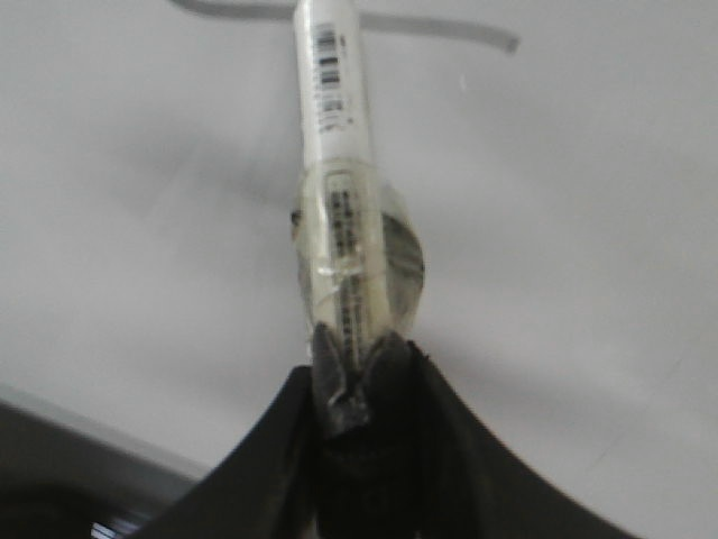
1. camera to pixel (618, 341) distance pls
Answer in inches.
Looks like 7 in.
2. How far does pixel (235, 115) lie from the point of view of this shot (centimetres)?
I'd say 17 cm.
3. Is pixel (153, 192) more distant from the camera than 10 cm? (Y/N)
Y
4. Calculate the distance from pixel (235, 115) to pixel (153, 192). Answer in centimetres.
The distance is about 5 cm.
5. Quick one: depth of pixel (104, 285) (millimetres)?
About 234 mm.
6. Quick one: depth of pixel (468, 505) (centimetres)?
Somewhere near 7 cm.
